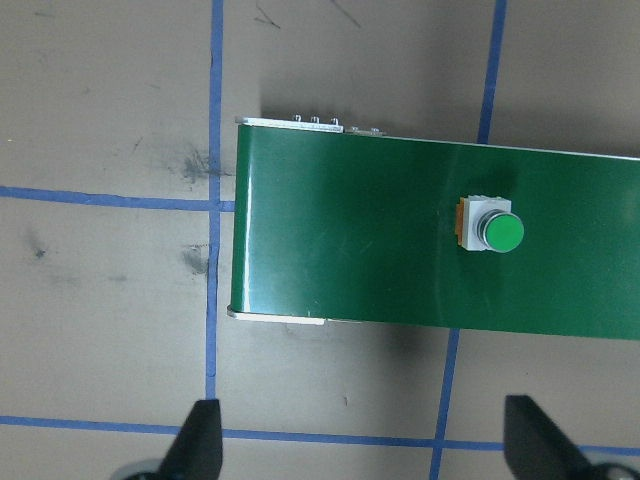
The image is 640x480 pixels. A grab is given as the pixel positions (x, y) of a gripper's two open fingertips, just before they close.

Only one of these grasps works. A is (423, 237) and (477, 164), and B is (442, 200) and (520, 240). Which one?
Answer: B

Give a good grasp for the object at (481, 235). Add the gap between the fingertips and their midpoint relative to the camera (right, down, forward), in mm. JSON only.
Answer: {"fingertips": [[442, 222], [525, 219]], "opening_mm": 64, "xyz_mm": [121, -12, 353]}

